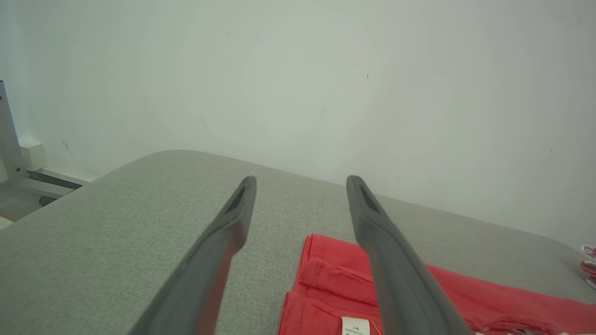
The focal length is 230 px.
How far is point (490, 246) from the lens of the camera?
40.1 cm

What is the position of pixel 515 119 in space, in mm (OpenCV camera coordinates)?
(566, -152, 567)

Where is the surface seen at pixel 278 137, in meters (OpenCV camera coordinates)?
(-0.057, -0.110, 0.630)

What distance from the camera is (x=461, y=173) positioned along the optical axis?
0.633 meters

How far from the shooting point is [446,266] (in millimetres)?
316

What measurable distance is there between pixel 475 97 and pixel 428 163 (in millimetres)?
198

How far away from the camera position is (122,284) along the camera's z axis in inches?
8.17

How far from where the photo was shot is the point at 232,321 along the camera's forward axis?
19.9 centimetres

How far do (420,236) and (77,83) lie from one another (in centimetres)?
94.2

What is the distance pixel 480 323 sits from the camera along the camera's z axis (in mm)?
224

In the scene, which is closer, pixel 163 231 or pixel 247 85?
pixel 163 231

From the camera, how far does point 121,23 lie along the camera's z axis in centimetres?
54.8

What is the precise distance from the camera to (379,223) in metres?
0.079

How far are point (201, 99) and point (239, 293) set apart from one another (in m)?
0.541

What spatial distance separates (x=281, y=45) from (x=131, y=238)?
51.0 cm

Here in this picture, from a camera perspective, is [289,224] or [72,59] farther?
[72,59]

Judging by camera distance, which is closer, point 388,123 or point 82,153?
point 388,123

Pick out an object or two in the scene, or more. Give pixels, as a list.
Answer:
- metal post (9,134)
